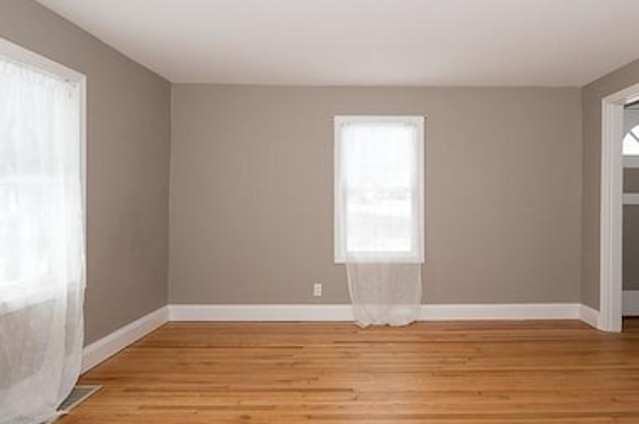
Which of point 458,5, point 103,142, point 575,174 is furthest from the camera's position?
point 575,174

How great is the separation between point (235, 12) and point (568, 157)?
3906 millimetres

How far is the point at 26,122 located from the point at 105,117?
3.49 feet

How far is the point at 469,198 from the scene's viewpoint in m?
5.43

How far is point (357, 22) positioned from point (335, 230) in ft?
8.25

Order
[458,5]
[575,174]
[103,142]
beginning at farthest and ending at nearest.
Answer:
[575,174] > [103,142] > [458,5]

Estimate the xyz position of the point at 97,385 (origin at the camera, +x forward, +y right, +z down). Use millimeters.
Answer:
(3799, -1554, 1233)

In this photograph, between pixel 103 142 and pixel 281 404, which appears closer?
pixel 281 404

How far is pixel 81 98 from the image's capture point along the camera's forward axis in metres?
3.97

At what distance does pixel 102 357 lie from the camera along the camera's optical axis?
4.36 m

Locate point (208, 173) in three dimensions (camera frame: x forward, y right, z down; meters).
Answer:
(5.67, -1.18, -0.43)

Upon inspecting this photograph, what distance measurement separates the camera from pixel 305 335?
5.01 m

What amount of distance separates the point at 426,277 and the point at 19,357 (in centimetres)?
371

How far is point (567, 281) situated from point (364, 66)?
10.6 feet

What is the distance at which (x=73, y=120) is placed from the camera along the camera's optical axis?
386cm

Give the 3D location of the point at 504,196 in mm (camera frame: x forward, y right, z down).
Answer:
(5396, 2063, -171)

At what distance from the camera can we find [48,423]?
10.4 ft

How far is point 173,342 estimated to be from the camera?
16.1ft

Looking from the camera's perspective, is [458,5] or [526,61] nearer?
[458,5]

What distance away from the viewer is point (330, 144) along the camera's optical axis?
18.1 feet

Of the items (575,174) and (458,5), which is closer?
(458,5)

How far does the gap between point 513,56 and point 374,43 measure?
50.2 inches

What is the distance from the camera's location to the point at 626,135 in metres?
5.38
